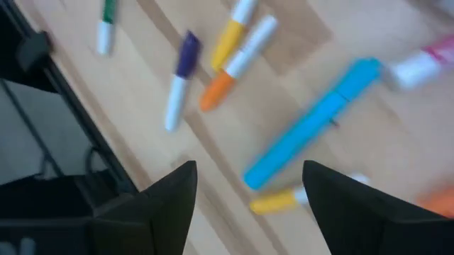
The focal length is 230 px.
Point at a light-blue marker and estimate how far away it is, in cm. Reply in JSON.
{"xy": [363, 73], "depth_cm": 13.7}
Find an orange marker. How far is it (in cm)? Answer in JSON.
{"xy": [216, 91], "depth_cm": 18.2}
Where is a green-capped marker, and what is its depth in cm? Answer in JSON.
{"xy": [106, 23], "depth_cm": 21.2}
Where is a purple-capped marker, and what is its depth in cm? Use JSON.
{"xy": [189, 49], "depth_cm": 18.5}
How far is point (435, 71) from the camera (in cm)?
12.6
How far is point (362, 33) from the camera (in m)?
0.147
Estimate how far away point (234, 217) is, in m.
0.206
